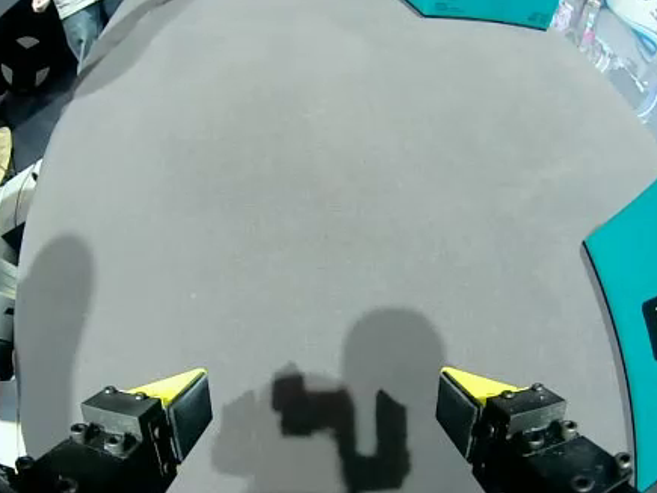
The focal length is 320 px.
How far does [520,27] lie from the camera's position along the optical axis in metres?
0.414

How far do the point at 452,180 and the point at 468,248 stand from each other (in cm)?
6.7

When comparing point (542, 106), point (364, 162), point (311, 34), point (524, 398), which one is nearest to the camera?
point (524, 398)

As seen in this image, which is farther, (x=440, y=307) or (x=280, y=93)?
(x=280, y=93)

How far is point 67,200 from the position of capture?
0.926 feet

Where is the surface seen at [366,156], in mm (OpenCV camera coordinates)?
(34, -82, 282)

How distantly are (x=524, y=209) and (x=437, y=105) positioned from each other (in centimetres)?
14.5

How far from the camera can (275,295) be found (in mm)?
233

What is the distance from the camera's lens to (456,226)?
25.2 cm

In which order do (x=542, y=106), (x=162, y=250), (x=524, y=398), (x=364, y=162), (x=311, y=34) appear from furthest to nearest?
(x=311, y=34) > (x=542, y=106) > (x=364, y=162) > (x=162, y=250) > (x=524, y=398)

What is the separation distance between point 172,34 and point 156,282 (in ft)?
1.493

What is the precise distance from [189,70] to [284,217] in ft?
0.927

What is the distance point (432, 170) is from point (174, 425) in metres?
0.273

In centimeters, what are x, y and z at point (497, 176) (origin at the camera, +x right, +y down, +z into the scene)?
(16.2, -6.9, 27.2)

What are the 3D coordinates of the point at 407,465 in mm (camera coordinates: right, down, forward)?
(55, 151, 180)

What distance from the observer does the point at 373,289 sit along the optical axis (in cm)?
23.3

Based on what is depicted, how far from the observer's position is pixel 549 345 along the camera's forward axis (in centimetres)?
20.7

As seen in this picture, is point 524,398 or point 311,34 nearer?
point 524,398

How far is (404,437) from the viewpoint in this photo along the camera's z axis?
188 mm

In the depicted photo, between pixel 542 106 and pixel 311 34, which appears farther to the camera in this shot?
pixel 311 34

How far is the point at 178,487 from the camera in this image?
171 millimetres

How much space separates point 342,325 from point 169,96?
0.344m

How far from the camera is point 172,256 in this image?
0.249 meters
